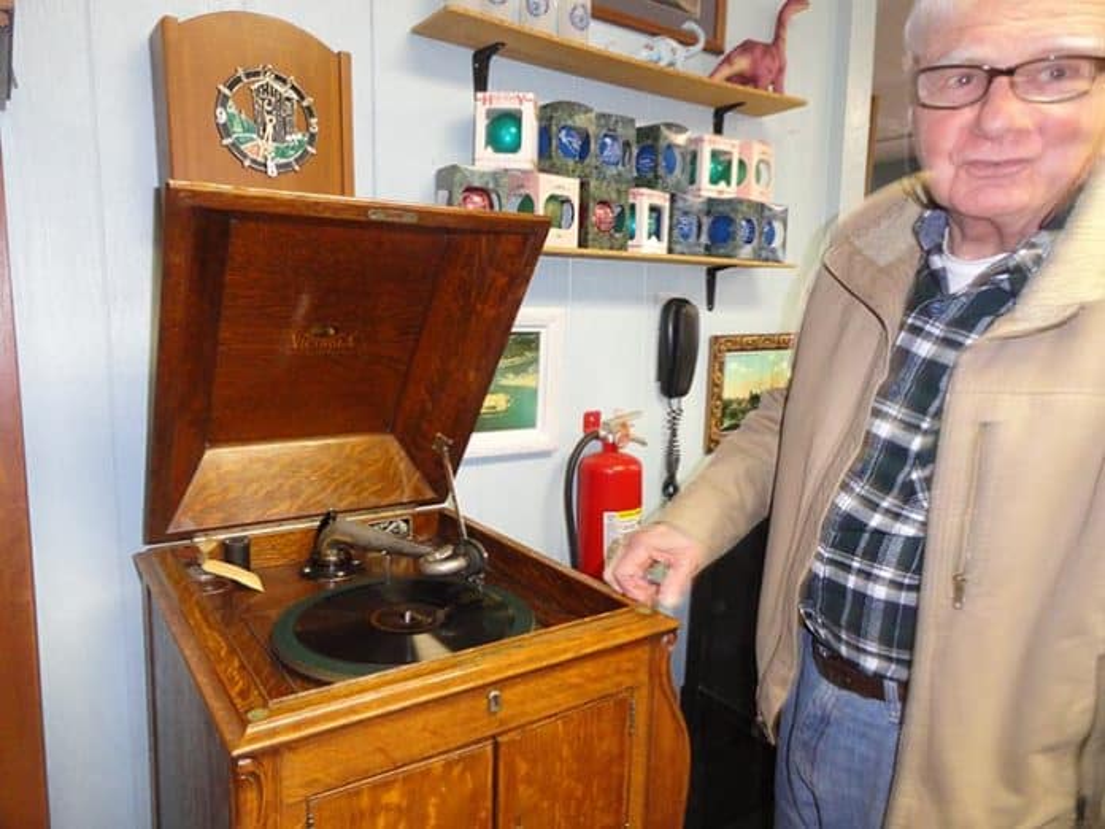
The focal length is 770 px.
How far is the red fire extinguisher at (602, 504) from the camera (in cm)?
182.5
